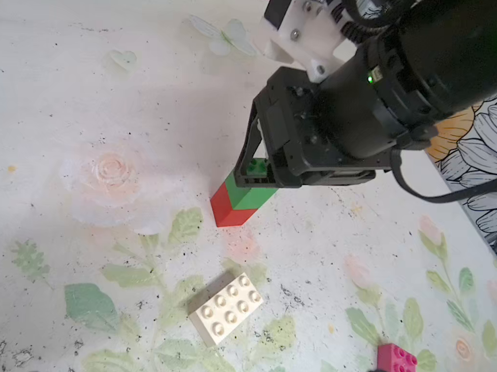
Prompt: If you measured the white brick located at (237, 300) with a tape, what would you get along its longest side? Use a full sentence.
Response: Physically, the white brick located at (237, 300) is about 6.6 centimetres in length.

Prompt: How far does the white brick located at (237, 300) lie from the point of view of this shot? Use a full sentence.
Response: Seen from the camera, the white brick located at (237, 300) lies at a depth of 29.7 centimetres.

